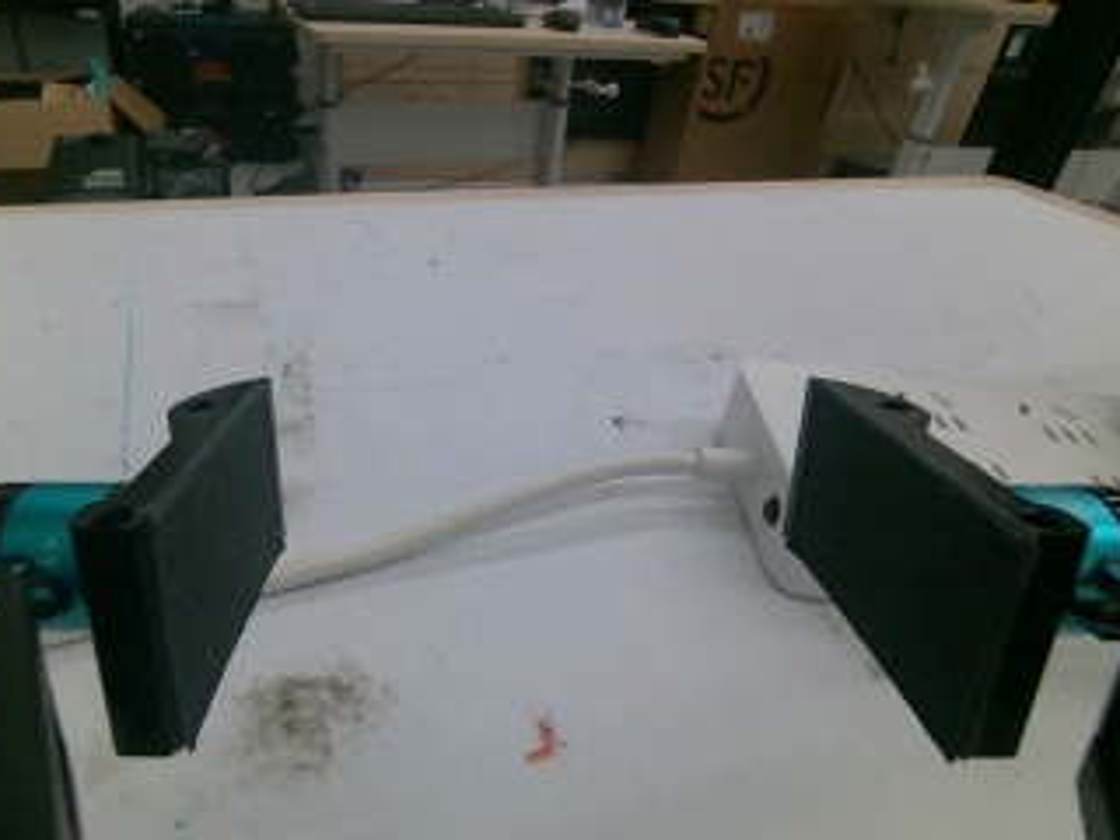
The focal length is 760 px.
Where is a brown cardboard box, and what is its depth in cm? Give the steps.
Pixel: (740, 113)
Edge pixels: (656, 91), (831, 91)
Span in the image = 831 − 656 = 175 px
Physical span ≈ 61.0 cm
Depth = focal length × physical span / span in the image = 760 × 61.0 / 175 = 264.9 cm
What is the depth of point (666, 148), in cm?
264.4
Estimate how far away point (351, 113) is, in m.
1.83
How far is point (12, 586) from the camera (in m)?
0.07
